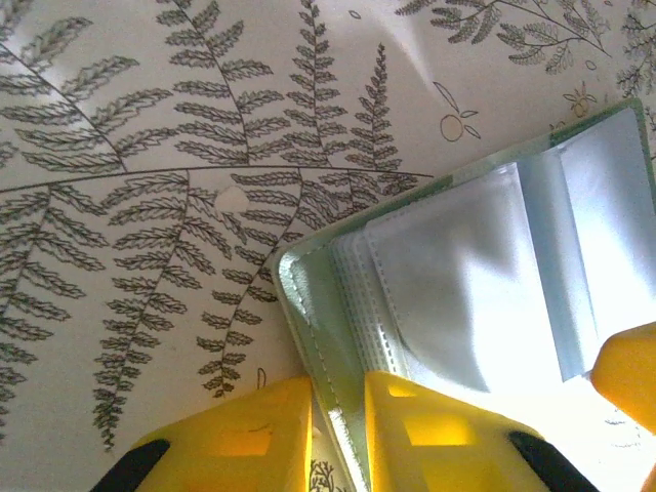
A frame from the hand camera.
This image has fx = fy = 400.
**The fern-printed table cover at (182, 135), relative to the gripper: left side or right side?**
Left

**Guess how far the fern-printed table cover is from the lens. A rough figure will do.**
0.08 m

